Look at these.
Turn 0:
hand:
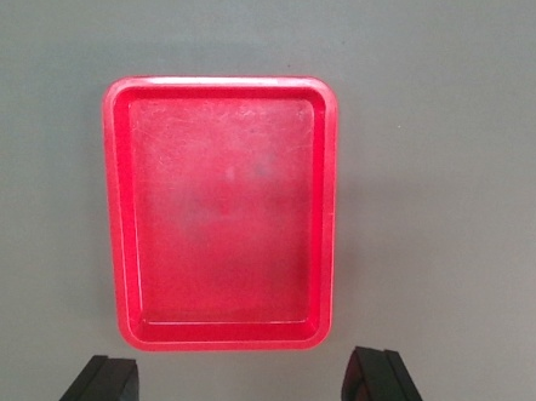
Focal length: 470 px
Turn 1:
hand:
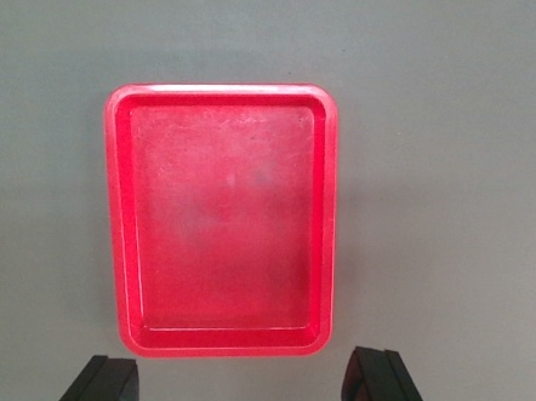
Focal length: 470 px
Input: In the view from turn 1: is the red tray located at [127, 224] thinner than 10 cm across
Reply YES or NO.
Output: NO
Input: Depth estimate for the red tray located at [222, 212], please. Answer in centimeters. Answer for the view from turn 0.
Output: Looks like 57.8 cm.
